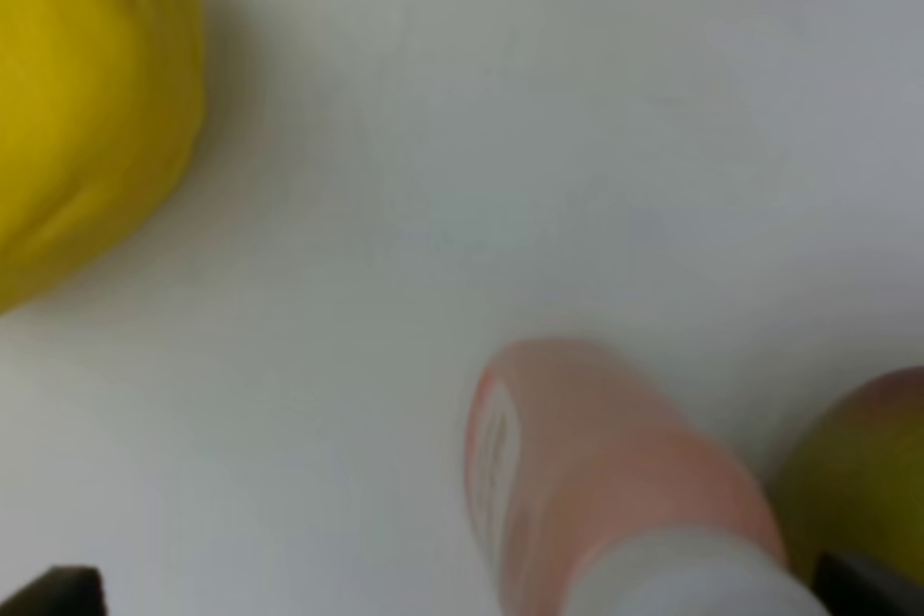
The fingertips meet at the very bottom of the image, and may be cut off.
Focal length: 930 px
<question>Sideways move to line up with the pink white-capped bottle seen at (615, 534), please. Answer in cm. Roughly is fine. Format: JSON Use signs: + is right.</question>
<answer>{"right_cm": 2}</answer>
<question>How far to the side of the end effector does the lemon seen at (44, 133) lie, in cm? Roughly is fine. Format: JSON Use signs: + is right.</question>
<answer>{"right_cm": -6}</answer>
<question>I'd like to know the vertical offset, gripper frame, from my fingers' line to the lemon seen at (44, 133). Answer in cm. Roughly is fine. Format: JSON Positive means up.</question>
<answer>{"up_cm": 5}</answer>
<question>Determine the axial distance between the fingertips and the lemon seen at (44, 133). Answer in cm. Roughly is fine. Format: JSON</question>
<answer>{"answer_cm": 3}</answer>
